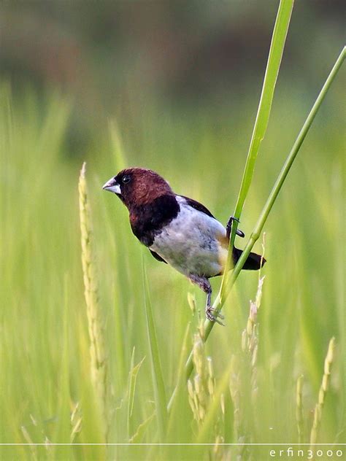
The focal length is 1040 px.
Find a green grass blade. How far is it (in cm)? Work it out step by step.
Pixel: (155, 362)
Edge pixels: (142, 260), (163, 437)
Span in the image = sqrt((163 - 142)^2 + (437 - 260)^2) = 178 px
Physical span: about 8.3 cm
Depth = focal length * physical span / span in the image = 1040 * 8.3 / 178 = 48.5 cm
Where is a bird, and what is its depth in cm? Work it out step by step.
Pixel: (178, 230)
Edge pixels: (118, 173), (255, 269)
Span in the image = sqrt((255 - 118)^2 + (269 - 173)^2) = 167 px
Physical span: about 9.8 cm
Depth = focal length * physical span / span in the image = 1040 * 9.8 / 167 = 61.0 cm
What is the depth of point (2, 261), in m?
0.582
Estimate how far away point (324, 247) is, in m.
0.634
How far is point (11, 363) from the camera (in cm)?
54.3
